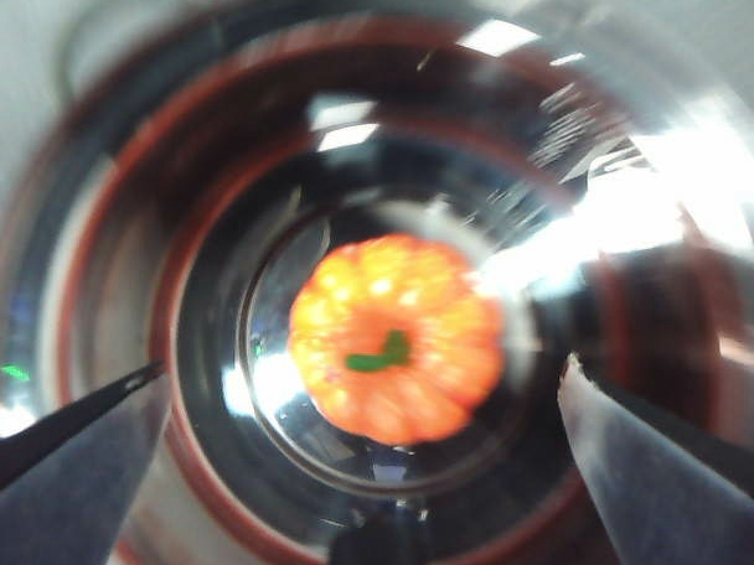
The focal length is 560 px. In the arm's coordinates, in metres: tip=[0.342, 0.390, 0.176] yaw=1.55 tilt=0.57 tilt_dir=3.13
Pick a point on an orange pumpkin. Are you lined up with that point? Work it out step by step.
Orange pumpkin: at (394, 340)
Spot straight below the gripper: (366, 377)
Gap right in the picture: about 0.010 m
Gap up in the picture: about 0.012 m
Picture right, in the arm's axes = (cos(yaw), sin(yaw)) = (cos(1.55), sin(1.55)) = (0.021, 1.000)
Picture up, in the arm's axes = (-sin(yaw), cos(yaw)) = (-1.000, 0.021)
Move = gap right * picture right + gap up * picture up = 0.010 * (0.021, 1.000) + 0.012 * (-1.000, 0.021) = (-0.012, 0.010) m
Target = tip + move = (0.342, 0.390) + (-0.012, 0.010) = (0.330, 0.400) m
Distance to move = sqrt((-0.012)^2 + 0.010^2) = 0.016 m
Lined up (within 0.02 m)? 0.016 < 0.02, so yes
